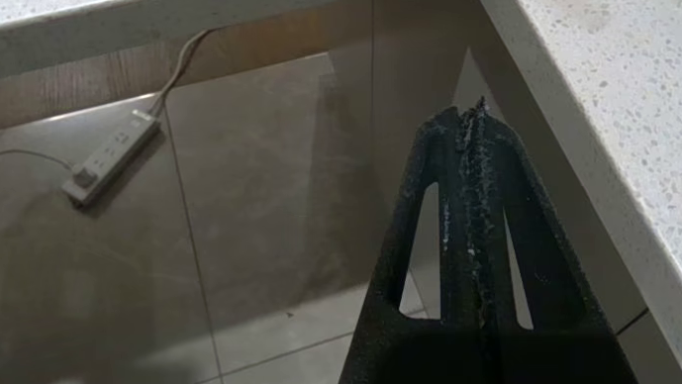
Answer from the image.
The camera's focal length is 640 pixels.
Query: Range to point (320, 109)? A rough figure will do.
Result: 1.3 meters.
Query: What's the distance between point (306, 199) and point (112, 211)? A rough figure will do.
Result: 0.4 meters.
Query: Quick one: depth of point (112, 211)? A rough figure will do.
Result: 1.2 meters.
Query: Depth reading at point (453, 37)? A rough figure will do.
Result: 0.5 meters.
